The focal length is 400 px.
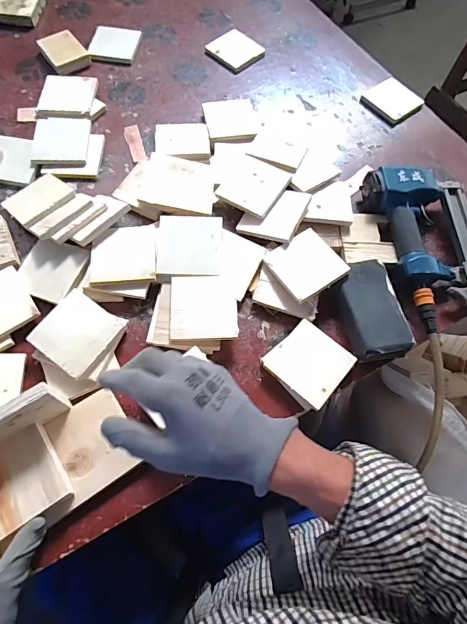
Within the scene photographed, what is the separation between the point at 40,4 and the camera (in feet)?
2.650

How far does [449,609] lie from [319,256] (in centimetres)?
40.4

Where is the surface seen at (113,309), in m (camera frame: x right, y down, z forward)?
(-0.166, -0.004, 0.555)

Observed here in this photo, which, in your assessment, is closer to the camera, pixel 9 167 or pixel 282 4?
pixel 9 167

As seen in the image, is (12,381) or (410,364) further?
(410,364)

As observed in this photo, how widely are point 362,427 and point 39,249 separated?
635mm

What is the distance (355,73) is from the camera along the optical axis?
2.620 feet

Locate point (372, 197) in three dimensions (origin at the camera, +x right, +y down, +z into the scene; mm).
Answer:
(218, -180, 628)

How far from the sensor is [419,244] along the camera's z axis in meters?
0.605

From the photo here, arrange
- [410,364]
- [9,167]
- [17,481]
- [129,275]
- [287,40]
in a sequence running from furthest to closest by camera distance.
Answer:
1. [287,40]
2. [410,364]
3. [9,167]
4. [129,275]
5. [17,481]

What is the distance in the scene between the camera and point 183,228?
579 millimetres

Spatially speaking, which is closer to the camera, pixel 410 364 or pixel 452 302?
pixel 452 302

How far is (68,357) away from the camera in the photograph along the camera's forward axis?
1.654 ft

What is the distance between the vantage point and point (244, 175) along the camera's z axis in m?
0.632

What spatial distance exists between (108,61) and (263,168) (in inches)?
16.05

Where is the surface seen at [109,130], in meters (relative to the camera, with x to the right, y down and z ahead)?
(-0.220, -0.320, 0.701)

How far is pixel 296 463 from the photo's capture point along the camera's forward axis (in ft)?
1.065

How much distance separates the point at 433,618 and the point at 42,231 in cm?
60.7

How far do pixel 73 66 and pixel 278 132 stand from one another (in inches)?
16.24

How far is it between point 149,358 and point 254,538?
0.327 meters

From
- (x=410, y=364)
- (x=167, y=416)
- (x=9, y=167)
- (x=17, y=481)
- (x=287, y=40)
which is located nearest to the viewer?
(x=167, y=416)

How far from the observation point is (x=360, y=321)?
0.544 meters

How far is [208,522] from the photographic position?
2.056ft
